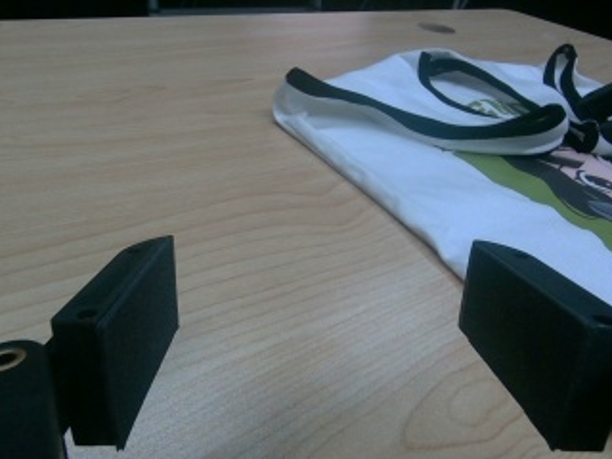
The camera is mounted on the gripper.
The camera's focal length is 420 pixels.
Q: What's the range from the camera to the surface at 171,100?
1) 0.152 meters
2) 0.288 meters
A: 2) 0.288 meters
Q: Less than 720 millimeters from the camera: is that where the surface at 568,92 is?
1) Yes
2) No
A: 1) Yes
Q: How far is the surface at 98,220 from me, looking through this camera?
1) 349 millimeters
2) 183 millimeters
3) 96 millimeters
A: 2) 183 millimeters
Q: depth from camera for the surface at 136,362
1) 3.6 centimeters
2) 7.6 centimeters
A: 2) 7.6 centimeters
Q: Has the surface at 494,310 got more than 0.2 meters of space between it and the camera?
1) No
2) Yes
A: 1) No
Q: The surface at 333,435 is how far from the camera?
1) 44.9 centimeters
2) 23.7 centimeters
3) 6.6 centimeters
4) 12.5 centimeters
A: 4) 12.5 centimeters
